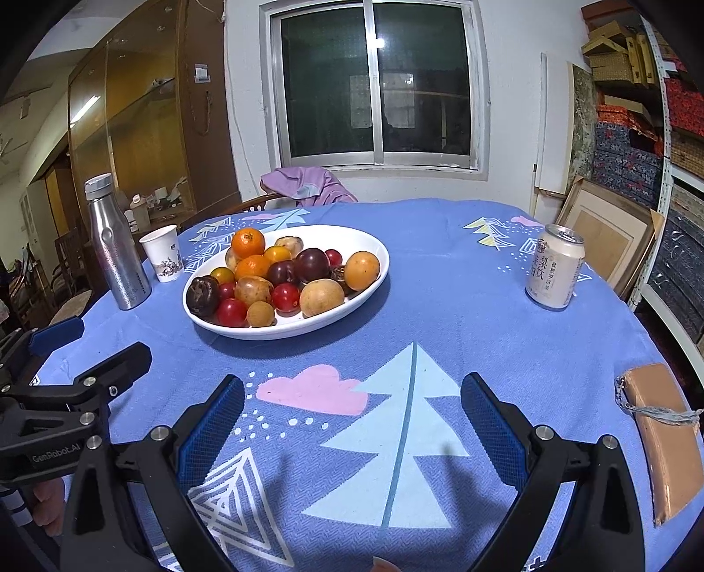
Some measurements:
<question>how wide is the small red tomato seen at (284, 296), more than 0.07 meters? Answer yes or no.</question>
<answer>No</answer>
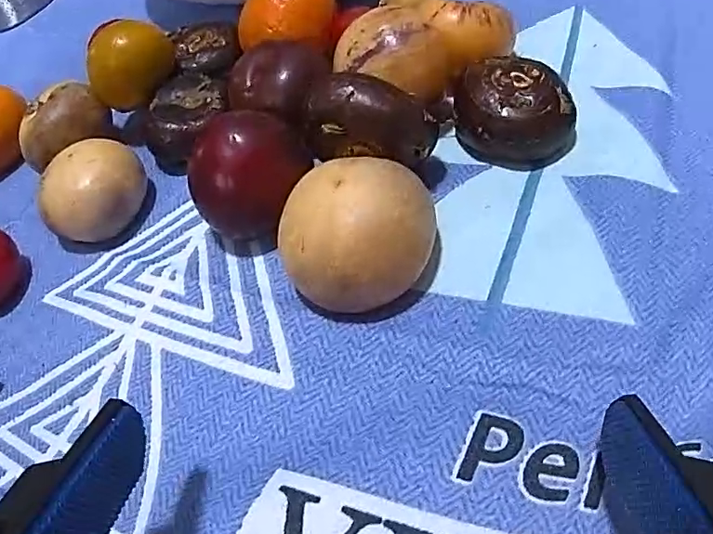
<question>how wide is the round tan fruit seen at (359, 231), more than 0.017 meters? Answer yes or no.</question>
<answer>Yes</answer>
